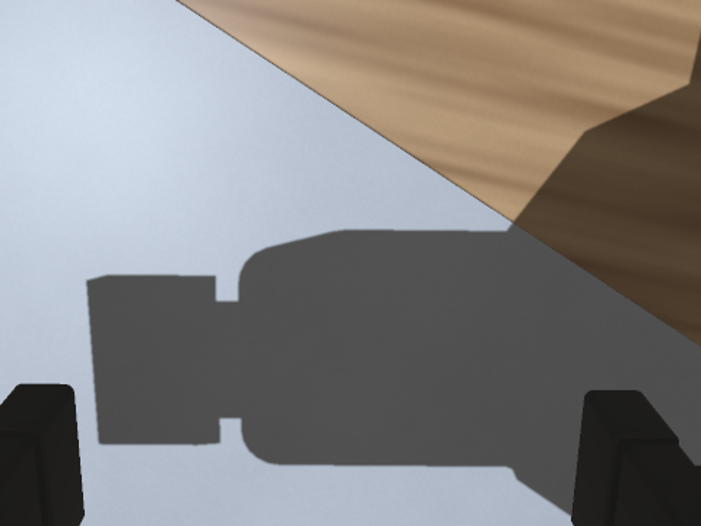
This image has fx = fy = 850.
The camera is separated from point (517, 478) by 177mm.
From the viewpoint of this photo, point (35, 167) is 156mm away.
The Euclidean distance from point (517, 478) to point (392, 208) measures 64mm.
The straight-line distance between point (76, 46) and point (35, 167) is 24mm.
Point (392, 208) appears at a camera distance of 160mm.
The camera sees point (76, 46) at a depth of 150mm.
